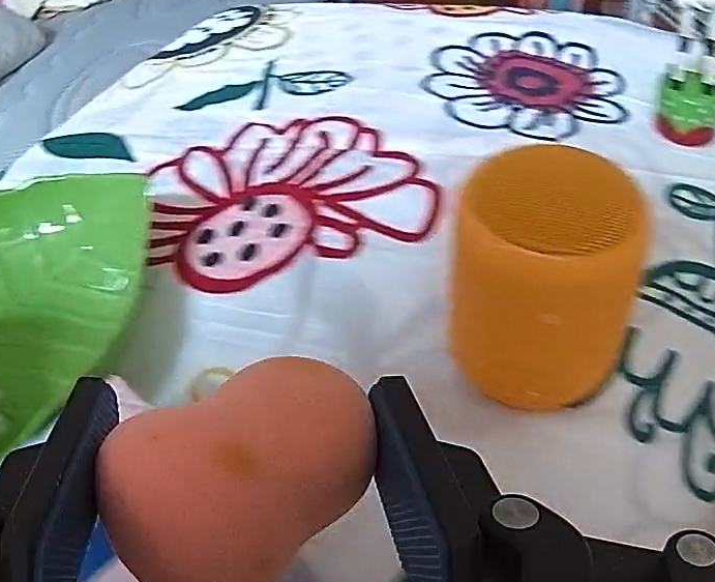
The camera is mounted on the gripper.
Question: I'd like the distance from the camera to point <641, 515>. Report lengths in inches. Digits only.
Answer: 8

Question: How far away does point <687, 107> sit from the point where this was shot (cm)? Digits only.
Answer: 34

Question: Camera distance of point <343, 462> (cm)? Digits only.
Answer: 10

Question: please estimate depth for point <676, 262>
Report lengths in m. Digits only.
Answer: 0.29

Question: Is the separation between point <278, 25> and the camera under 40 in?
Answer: yes

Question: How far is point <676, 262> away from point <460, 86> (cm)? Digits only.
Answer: 21

